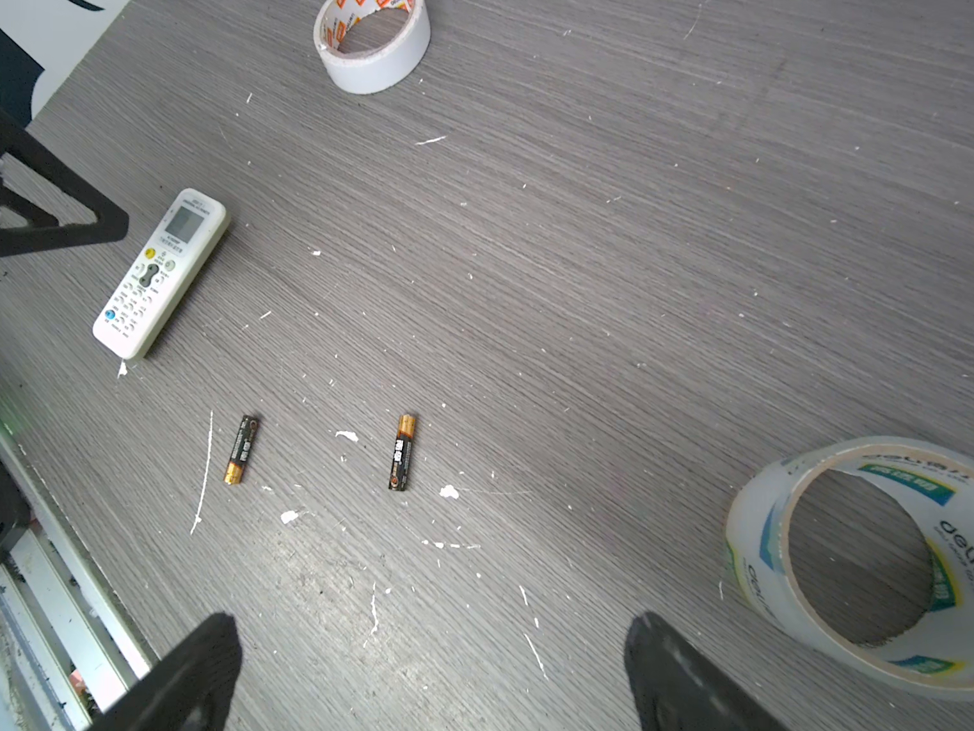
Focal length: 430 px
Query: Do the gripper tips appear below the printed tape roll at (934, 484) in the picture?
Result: yes
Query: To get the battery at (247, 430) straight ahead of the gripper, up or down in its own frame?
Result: down
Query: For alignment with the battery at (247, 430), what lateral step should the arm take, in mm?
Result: 123 mm left
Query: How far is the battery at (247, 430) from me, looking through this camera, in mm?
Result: 292 mm
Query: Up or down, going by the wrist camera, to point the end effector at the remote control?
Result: up
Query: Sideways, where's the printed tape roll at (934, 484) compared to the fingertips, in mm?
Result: 205 mm right
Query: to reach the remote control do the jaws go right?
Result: no
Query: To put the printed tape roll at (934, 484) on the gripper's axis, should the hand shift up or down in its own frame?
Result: down
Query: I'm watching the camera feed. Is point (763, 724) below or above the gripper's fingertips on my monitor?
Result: below
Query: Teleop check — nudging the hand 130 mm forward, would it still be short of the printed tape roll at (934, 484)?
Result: no
